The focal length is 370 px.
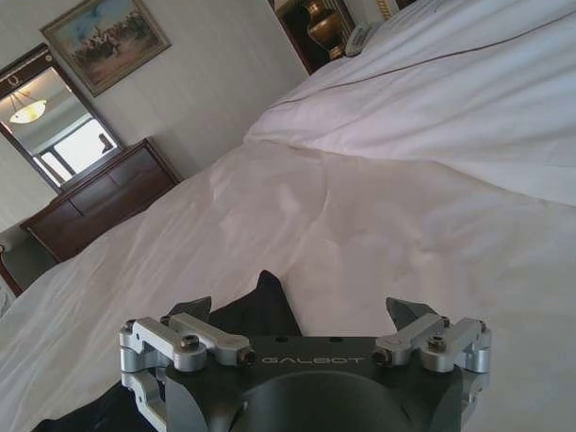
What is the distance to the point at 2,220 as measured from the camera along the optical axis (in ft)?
10.074

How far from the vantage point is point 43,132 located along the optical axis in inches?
118.87

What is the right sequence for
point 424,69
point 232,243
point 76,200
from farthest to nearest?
point 76,200 > point 232,243 > point 424,69

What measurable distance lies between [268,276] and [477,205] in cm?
22.0

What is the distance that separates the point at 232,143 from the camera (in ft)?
11.410

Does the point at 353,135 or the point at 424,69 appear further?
the point at 353,135

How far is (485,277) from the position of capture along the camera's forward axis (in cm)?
27.3

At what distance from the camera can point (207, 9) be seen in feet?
10.416

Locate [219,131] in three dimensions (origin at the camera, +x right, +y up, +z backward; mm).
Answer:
(-640, 782, -3424)

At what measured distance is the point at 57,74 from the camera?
295.2cm

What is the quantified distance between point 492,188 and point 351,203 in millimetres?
163

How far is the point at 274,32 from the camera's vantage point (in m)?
3.363

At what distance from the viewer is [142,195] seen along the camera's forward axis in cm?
293.2

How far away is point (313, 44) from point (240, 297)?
11.098 feet

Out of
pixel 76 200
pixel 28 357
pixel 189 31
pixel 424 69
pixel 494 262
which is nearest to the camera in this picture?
pixel 494 262

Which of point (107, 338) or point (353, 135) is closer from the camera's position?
point (107, 338)

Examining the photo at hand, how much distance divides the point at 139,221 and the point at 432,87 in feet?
3.864

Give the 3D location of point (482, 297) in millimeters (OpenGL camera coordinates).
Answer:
(137, -58, -261)

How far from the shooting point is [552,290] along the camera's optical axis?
23.6 centimetres

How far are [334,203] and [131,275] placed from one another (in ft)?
1.668

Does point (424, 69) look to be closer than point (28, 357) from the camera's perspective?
Yes

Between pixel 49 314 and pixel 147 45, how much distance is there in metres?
2.863

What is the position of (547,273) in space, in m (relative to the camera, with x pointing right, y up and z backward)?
(0.173, -0.038, -0.247)
